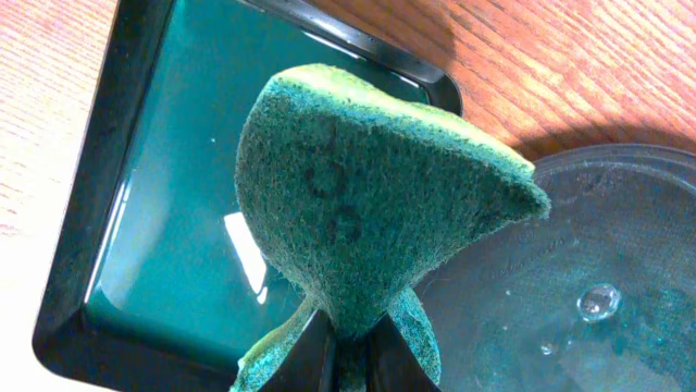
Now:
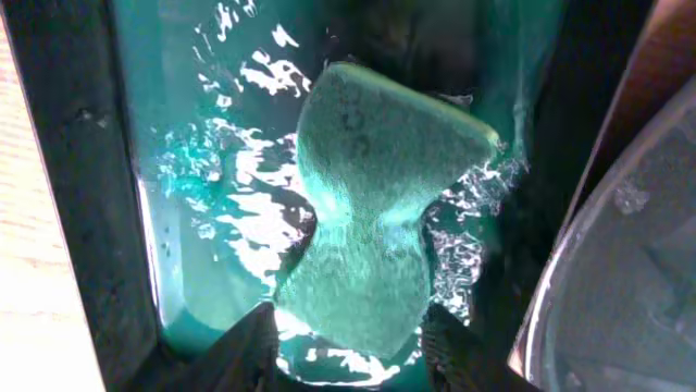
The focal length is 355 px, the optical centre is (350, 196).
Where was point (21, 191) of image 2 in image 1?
[6, 160]
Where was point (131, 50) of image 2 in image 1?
[154, 97]
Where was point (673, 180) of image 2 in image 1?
[450, 256]
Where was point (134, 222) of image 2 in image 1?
[106, 208]
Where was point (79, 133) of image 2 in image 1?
[105, 140]
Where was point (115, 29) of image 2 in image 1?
[150, 82]
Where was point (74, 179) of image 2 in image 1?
[89, 169]
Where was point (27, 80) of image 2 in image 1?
[96, 105]
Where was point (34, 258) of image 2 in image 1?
out of view
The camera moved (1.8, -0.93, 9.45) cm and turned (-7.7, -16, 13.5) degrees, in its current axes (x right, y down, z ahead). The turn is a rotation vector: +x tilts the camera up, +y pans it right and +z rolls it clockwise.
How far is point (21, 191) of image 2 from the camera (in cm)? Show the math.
Same point in image 1: (6, 160)
Lens distortion: small
Without the rotation = (6, 160) rotated by (7.7, 16, -13.5) degrees = (154, 180)
Shift in x = 154 - 21 = 133 px
Pixels from centre = 154 - 350 = -196 px
Depth = (focal length · move right - pixels from centre · move ahead) / shift = (355 · 1.8 - (-196) · 9.45) / 133 = (639 - (-1852.2)) / 133 = 2491.2 / 133 = 18.7 cm
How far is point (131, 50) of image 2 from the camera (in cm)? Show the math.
Same point in image 1: (154, 97)
Lens distortion: small
Without the rotation = (154, 97) rotated by (7.7, 16, -13.5) degrees = (242, 93)
Shift in x = 242 - 131 = 111 px
Pixels from centre = 242 - 350 = -108 px
Depth = (focal length · move right - pixels from centre · move ahead) / shift = (355 · 1.8 - (-108) · 9.45) / 111 = (639 - (-1020.6)) / 111 = 1659.6 / 111 = 15.0 cm
